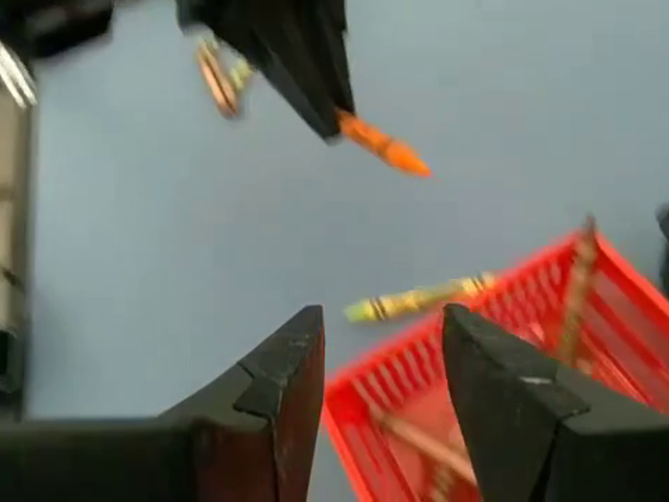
Determine the vector, in centimeters, from the camera's origin to the orange crayon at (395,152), with components along x right, y down, z forward. [1.8, -3.5, 16.4]
